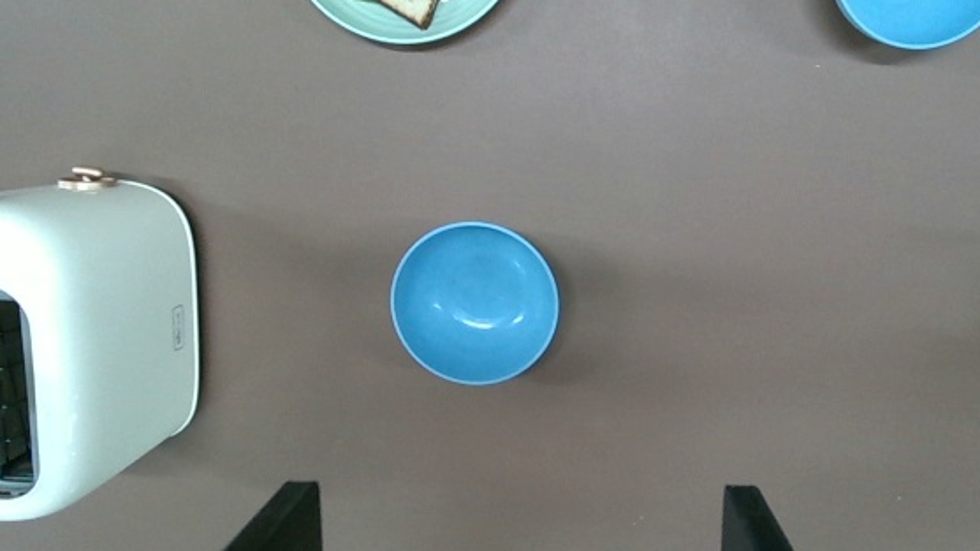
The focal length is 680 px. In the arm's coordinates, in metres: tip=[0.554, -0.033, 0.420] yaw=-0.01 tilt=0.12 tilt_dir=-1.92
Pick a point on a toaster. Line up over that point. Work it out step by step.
Toaster: pixel (99, 296)
Spot straight below the gripper: (575, 215)
Gap right in the image ≈ -0.333 m
Gap up in the image ≈ -0.031 m
Image right, in the arm's axes = (cos(yaw), sin(yaw)) = (cos(-0.01), sin(-0.01)) = (1.000, -0.010)
Image up, in the arm's axes = (-sin(yaw), cos(yaw)) = (0.010, 1.000)
Move = gap right × image right + gap up × image up = -0.333 × (1.000, -0.010) + (-0.031) × (0.010, 1.000) = (-0.333, -0.028) m
New position = tip + move = (0.554, -0.033) + (-0.333, -0.028) = (0.221, -0.061) m
Distance to move = √((-0.333)² + (-0.028)²) = 0.334 m
Already lined up (within 0.02 m)? 0.334 ≥ 0.02, so no
